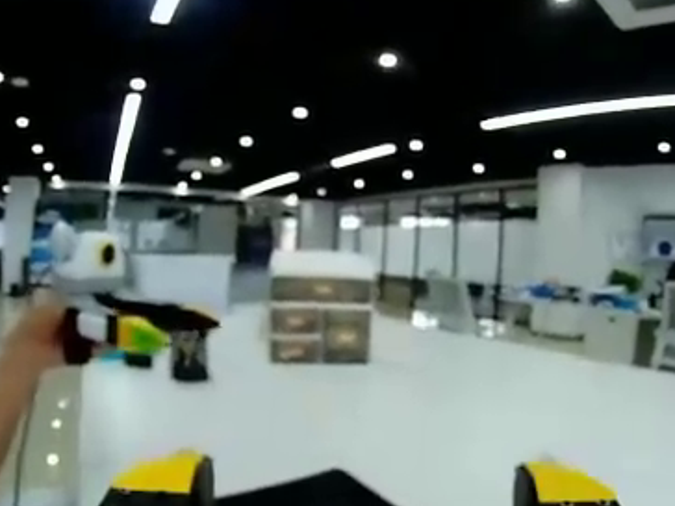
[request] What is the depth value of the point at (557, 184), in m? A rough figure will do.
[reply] 5.0
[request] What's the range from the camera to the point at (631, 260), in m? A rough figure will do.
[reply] 4.1
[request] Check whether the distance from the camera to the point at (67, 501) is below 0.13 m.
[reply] no
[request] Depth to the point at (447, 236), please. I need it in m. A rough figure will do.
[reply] 6.3
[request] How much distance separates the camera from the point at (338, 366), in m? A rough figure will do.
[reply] 0.9
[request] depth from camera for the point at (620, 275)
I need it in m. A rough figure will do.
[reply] 2.6
